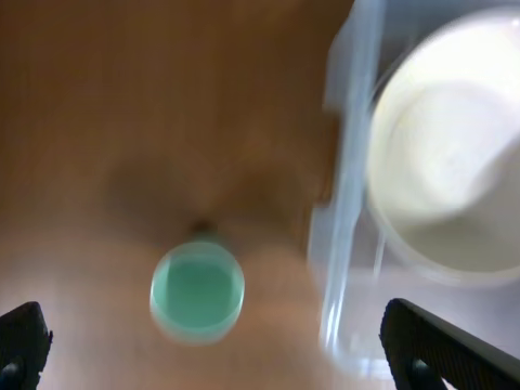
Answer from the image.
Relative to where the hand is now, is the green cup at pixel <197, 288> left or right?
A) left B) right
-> A)
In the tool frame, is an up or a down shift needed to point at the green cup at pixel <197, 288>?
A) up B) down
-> B)
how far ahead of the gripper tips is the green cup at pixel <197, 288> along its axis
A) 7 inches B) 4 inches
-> A)
